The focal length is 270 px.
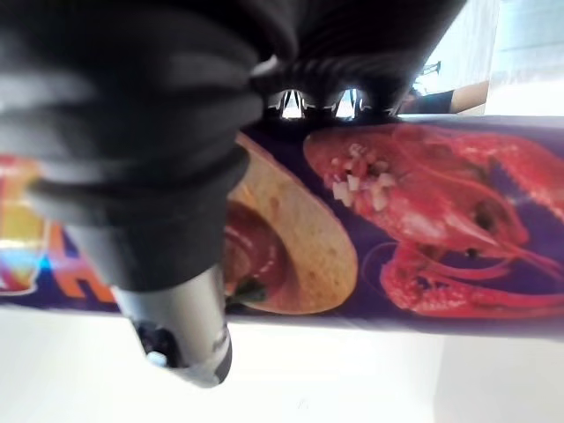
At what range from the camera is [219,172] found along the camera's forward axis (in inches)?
2.28

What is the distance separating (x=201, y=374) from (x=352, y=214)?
2.70 inches

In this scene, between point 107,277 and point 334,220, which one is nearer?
point 107,277

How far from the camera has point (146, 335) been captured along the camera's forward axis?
0.236ft

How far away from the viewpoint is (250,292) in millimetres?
92

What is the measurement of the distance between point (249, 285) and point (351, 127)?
6.2 cm

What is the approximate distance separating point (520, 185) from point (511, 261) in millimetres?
23

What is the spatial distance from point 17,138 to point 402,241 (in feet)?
0.317

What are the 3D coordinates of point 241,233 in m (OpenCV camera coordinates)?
(-0.011, 0.004, 0.089)

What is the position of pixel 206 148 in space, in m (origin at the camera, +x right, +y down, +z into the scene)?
(-0.013, -0.014, 0.053)

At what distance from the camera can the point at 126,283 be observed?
63mm

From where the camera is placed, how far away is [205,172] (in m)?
0.055

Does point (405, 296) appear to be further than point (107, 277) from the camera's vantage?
Yes

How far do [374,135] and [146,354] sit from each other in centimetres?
9.3

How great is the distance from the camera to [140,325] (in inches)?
2.80

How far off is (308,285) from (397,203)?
0.128ft

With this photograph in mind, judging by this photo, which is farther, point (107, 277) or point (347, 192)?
point (347, 192)

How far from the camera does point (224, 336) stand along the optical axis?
83 mm

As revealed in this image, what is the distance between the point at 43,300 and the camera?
0.097 m

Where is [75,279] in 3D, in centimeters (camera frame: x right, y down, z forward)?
(-7.1, 2.1, 9.5)

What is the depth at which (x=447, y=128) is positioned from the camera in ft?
0.269
